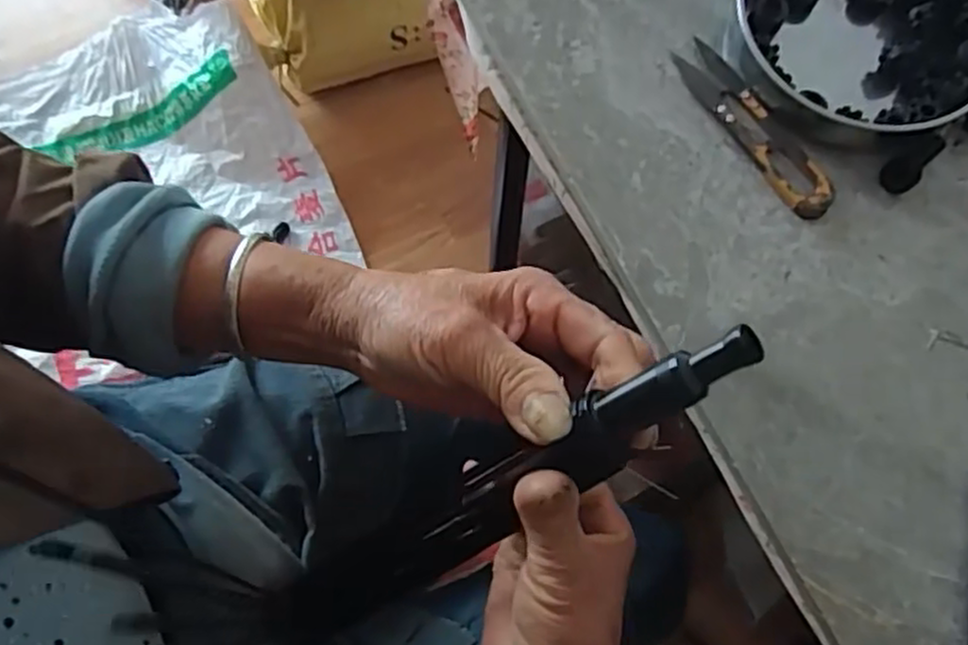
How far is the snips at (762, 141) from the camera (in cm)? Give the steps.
Edge pixels: (675, 53), (819, 219)
Actual size ≈ 11.7 cm
Apparent size = sqrt((819 - 675)^2 + (219 - 53)^2) = 220 px
Focal length ≈ 730 px
Depth = focal length * actual size / apparent size = 730 * 11.7 / 220 = 38.8 cm
